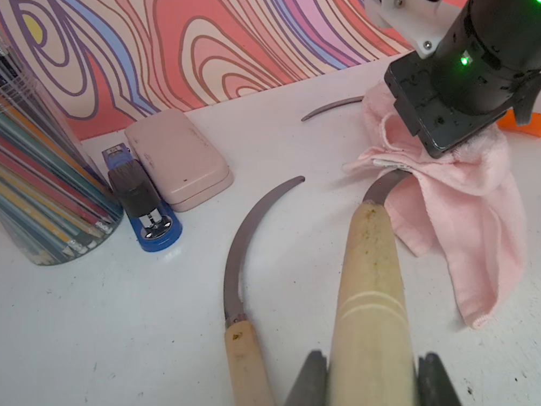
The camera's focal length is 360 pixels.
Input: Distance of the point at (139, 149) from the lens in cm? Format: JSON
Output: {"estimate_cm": 44.8}
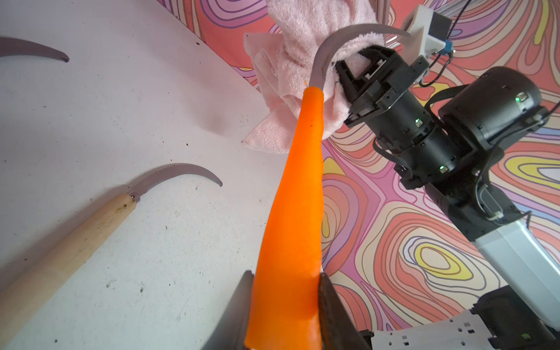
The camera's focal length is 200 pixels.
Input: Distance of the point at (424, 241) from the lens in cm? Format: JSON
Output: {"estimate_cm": 62.5}
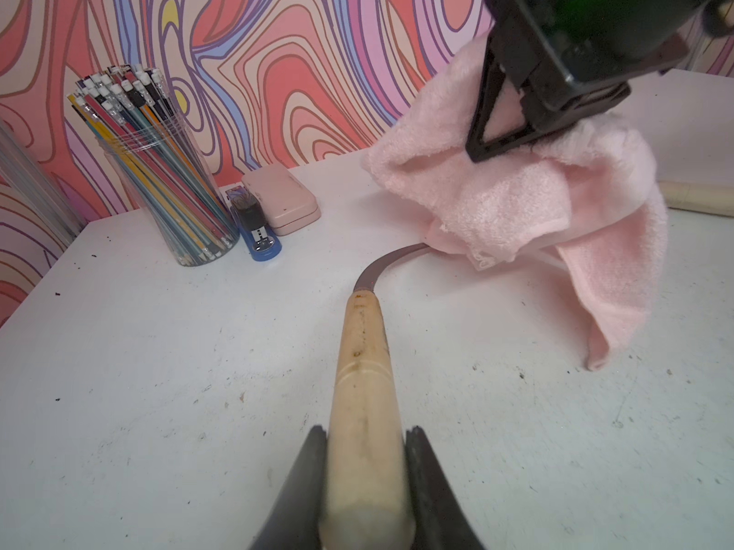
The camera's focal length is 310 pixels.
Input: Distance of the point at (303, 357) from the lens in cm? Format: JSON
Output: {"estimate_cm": 26.0}
